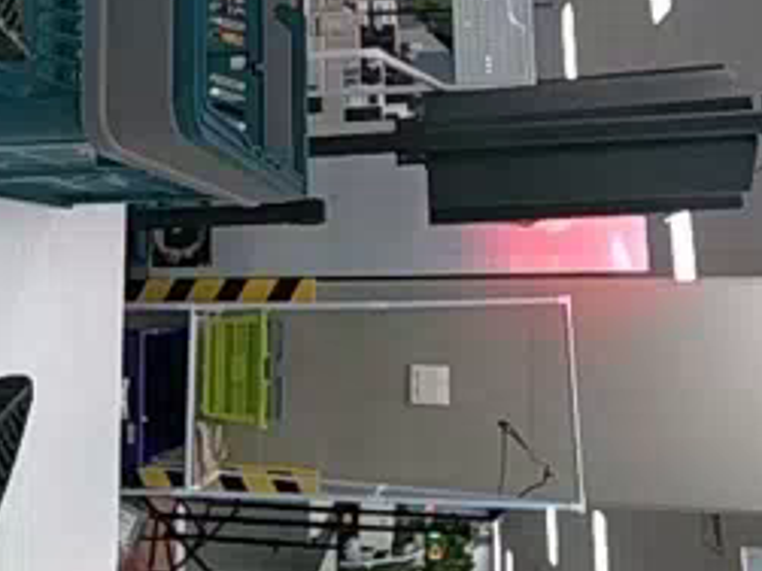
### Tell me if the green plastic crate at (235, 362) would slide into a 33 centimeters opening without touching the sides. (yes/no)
Yes

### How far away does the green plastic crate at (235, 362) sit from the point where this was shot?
196.0 centimeters

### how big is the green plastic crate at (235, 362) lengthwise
30.9 centimeters

